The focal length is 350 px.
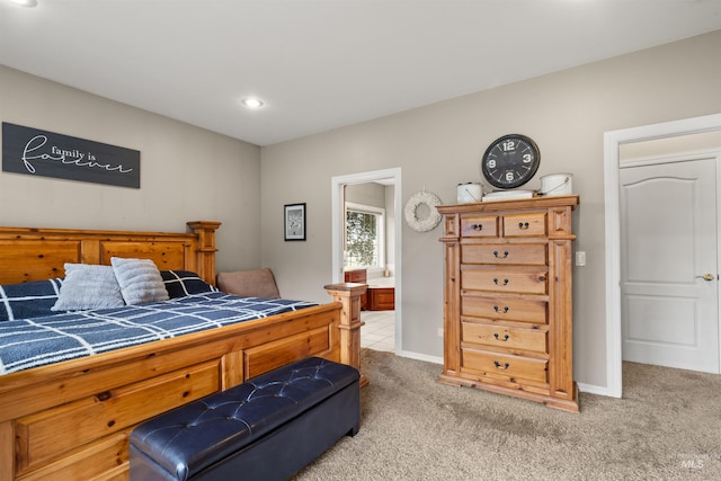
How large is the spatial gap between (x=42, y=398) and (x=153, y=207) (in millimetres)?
2702

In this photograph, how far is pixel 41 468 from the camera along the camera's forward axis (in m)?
1.25

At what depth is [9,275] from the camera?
2.60 meters

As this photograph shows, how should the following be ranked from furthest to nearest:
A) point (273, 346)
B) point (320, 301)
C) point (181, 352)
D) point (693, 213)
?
1. point (320, 301)
2. point (693, 213)
3. point (273, 346)
4. point (181, 352)

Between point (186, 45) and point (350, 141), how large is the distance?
193 centimetres

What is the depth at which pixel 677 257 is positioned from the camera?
3.23m

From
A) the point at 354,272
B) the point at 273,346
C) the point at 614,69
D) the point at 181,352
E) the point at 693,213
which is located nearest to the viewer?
the point at 181,352

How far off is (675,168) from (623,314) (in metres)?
1.47

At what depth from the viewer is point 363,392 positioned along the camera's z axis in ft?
8.97

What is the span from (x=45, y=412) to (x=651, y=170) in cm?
465

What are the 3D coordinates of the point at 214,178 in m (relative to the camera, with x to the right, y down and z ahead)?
(-1.76, -0.75, 4.18)

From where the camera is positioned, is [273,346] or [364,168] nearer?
[273,346]

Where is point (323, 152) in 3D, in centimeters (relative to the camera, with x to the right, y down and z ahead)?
(-44, -107, 421)

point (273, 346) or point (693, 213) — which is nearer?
point (273, 346)

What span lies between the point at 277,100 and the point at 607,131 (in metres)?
2.81

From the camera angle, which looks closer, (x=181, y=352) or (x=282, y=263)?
(x=181, y=352)

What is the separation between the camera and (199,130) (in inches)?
159

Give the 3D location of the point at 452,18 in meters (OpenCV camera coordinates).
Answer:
(0.57, -1.38, 2.15)

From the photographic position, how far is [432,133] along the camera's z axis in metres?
3.43

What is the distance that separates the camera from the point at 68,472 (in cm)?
132

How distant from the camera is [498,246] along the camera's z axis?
8.76 feet

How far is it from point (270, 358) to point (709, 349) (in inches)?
150

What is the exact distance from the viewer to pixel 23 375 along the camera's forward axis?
119cm
